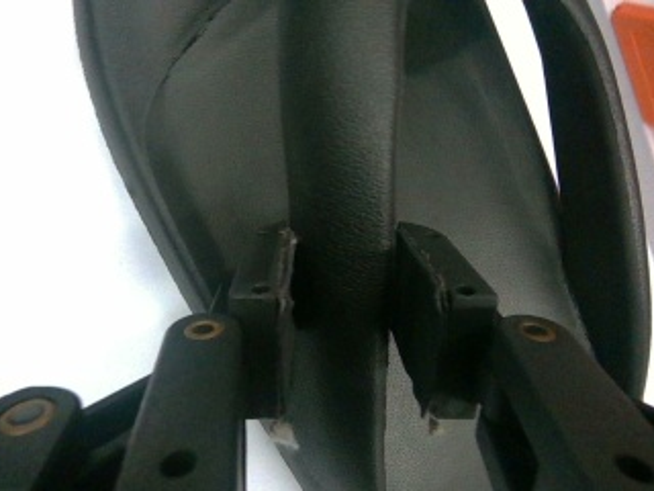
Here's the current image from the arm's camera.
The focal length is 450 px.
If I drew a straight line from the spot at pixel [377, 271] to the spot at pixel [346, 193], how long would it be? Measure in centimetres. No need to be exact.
2 centimeters
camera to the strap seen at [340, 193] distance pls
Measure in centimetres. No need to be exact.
9 centimeters
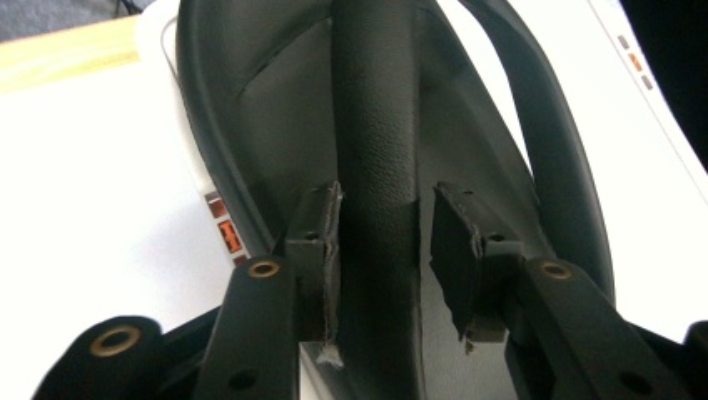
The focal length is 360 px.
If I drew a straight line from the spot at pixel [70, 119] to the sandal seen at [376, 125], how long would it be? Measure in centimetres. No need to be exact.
31 centimeters
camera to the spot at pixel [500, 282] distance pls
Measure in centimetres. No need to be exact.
7 centimeters
